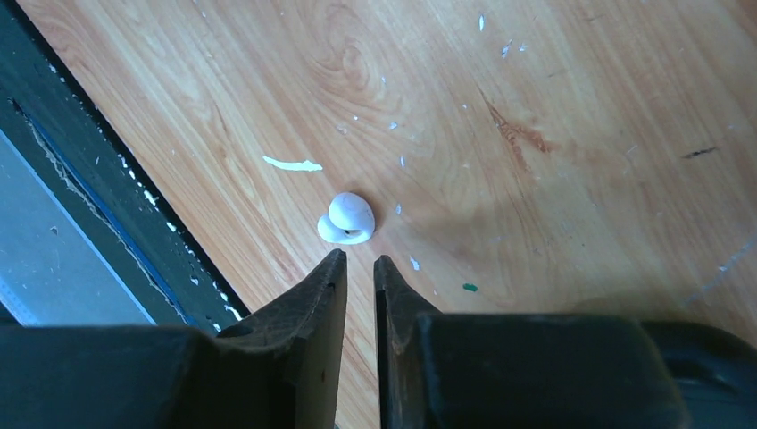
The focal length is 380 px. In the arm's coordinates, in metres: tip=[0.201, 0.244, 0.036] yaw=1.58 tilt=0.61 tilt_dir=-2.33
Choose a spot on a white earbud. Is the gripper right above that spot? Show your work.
White earbud: pixel (346, 220)
Spot straight below the gripper: (384, 232)
Error right in the image: about -0.012 m
Error up in the image: about 0.009 m
Image right, in the arm's axes = (cos(yaw), sin(yaw)) = (cos(1.58), sin(1.58)) = (-0.009, 1.000)
Image up, in the arm's axes = (-sin(yaw), cos(yaw)) = (-1.000, -0.009)
Move = error right * image right + error up * image up = -0.012 * (-0.009, 1.000) + 0.009 * (-1.000, -0.009) = (-0.009, -0.012) m
New position = tip + move = (0.201, 0.244) + (-0.009, -0.012) = (0.192, 0.232) m
Length of the move = sqrt((-0.009)^2 + (-0.012)^2) = 0.015 m
Lined up (within 0.02 m)? 0.015 < 0.02, so yes
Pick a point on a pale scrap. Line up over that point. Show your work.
Pale scrap: pixel (293, 164)
Spot straight below the gripper: (384, 232)
Error right in the image: about -0.047 m
Error up in the image: about 0.023 m
Image right, in the arm's axes = (cos(yaw), sin(yaw)) = (cos(1.58), sin(1.58)) = (-0.009, 1.000)
Image up, in the arm's axes = (-sin(yaw), cos(yaw)) = (-1.000, -0.009)
Move = error right * image right + error up * image up = -0.047 * (-0.009, 1.000) + 0.023 * (-1.000, -0.009) = (-0.023, -0.047) m
New position = tip + move = (0.201, 0.244) + (-0.023, -0.047) = (0.178, 0.197) m
Length of the move = sqrt((-0.023)^2 + (-0.047)^2) = 0.052 m
Lined up before moving (within 0.02 m)? 0.052 >= 0.02, so no
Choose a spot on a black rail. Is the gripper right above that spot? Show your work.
Black rail: pixel (99, 206)
Spot straight below the gripper: (384, 232)
Error right in the image: about -0.240 m
Error up in the image: about -0.039 m (as if seen from straight overhead; perspective puts the point's pixel above the landing spot)
Image right, in the arm's axes = (cos(yaw), sin(yaw)) = (cos(1.58), sin(1.58)) = (-0.009, 1.000)
Image up, in the arm's axes = (-sin(yaw), cos(yaw)) = (-1.000, -0.009)
Move = error right * image right + error up * image up = -0.240 * (-0.009, 1.000) + (-0.039) * (-1.000, -0.009) = (0.041, -0.240) m
New position = tip + move = (0.201, 0.244) + (0.041, -0.240) = (0.242, 0.004) m
Length of the move = sqrt(0.041^2 + (-0.240)^2) = 0.243 m
Lined up (within 0.02 m)? 0.243 >= 0.02, so no
